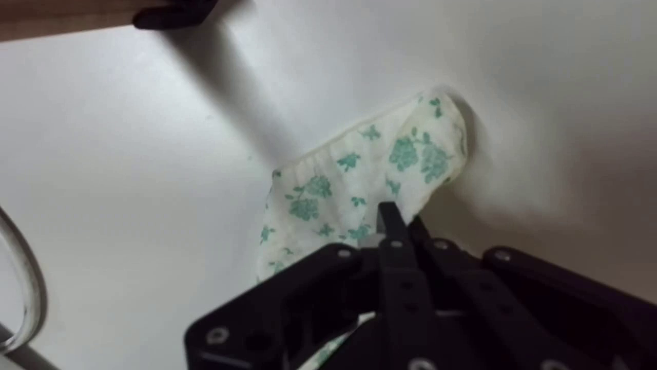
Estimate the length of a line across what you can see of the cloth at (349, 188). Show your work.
Actual size ≈ 11.6 cm
Edges: (262, 230), (465, 134)
Size in the image = √((465 − 262)² + (230 − 134)²) = 225 px
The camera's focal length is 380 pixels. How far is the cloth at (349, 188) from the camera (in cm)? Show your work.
Depth = focal length × actual size ÷ size in the image = 380 × 11.6 ÷ 225 = 19.6 cm
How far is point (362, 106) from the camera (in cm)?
19.4
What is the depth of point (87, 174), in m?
0.220
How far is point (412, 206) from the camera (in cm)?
17.1
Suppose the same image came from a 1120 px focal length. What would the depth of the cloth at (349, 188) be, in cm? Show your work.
Depth = focal length × actual size ÷ size in the image = 1120 × 11.6 ÷ 225 = 57.7 cm
